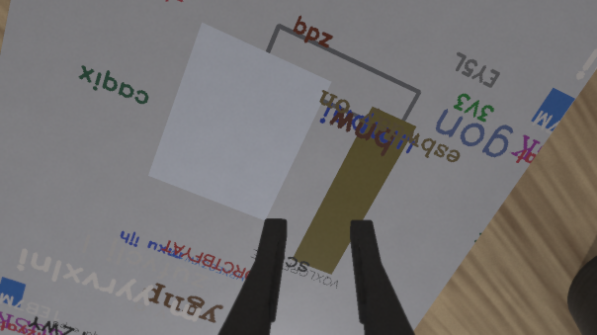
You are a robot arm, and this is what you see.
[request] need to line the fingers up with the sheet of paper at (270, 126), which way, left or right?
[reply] Left.
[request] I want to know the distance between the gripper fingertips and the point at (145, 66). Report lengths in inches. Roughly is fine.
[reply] About 4 inches.
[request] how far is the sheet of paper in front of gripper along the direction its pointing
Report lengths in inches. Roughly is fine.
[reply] About 2 inches.
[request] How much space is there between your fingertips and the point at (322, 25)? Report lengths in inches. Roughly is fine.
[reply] About 3 inches.
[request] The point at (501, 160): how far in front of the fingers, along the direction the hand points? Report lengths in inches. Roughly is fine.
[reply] About 2 inches.
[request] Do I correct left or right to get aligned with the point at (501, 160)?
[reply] Right.
